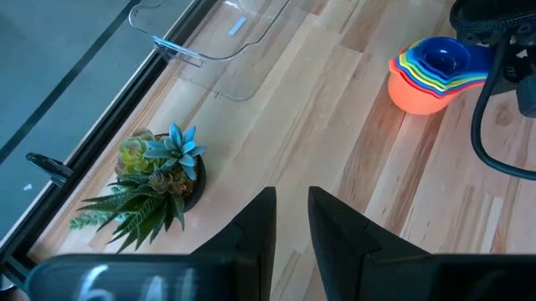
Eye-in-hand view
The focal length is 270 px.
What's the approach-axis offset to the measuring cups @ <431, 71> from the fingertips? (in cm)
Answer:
21.4 centimetres
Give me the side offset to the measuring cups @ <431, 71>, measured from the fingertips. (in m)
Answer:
right: 0.168 metres
